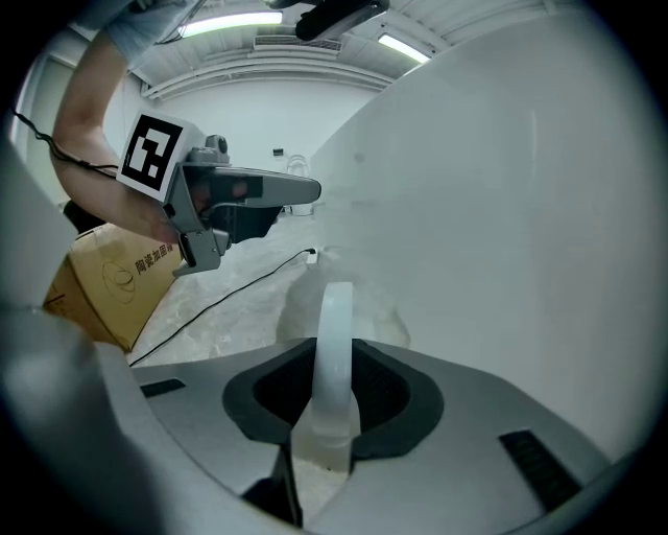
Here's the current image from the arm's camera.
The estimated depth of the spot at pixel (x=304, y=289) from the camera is 68 centimeters.
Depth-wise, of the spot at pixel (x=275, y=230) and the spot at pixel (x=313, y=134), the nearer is the spot at pixel (x=275, y=230).
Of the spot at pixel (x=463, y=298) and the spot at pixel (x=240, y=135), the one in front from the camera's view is the spot at pixel (x=463, y=298).
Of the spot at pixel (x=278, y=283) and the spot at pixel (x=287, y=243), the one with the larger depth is the spot at pixel (x=287, y=243).
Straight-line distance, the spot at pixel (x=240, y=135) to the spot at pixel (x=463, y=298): 334 centimeters.
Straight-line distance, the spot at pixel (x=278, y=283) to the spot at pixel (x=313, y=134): 288 centimeters.
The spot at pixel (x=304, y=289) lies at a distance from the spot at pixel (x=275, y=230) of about 121 centimeters.
